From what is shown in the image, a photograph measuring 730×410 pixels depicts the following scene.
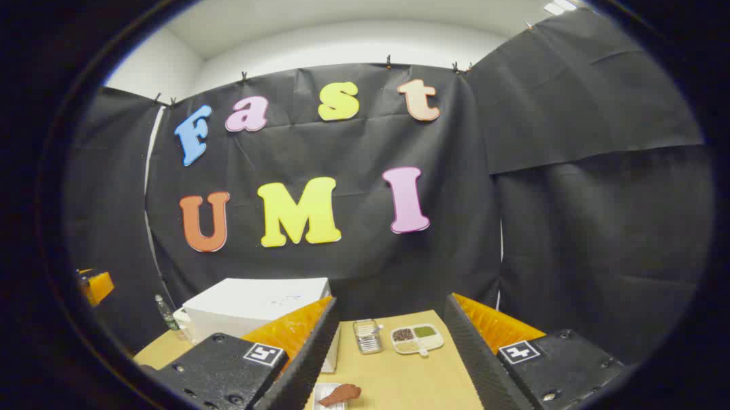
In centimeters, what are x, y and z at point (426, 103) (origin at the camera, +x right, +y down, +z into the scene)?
(30.4, -60.2, 98.2)

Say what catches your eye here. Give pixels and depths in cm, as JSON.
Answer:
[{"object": "metal rack", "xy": [368, 335], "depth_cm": 60.6}]

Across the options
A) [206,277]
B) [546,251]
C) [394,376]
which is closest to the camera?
[394,376]

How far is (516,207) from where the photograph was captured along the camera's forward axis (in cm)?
79.6

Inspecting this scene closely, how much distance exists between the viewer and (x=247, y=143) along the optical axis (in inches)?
35.95

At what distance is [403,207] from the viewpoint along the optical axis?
940 mm

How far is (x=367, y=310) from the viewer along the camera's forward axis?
0.895 metres

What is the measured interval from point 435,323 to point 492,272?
43.3 cm

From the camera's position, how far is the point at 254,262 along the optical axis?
0.883 metres

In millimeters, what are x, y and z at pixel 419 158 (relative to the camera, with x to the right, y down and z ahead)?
(245, -245, 953)

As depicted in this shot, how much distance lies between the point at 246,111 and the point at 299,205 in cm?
64.9

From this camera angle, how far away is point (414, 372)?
415mm

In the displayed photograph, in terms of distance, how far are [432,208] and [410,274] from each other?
357mm

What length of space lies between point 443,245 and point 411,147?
1.778 feet

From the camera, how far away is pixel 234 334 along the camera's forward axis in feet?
1.395

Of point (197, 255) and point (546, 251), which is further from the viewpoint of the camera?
point (197, 255)

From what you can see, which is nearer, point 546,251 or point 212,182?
point 546,251

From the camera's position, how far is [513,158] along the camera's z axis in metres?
0.774
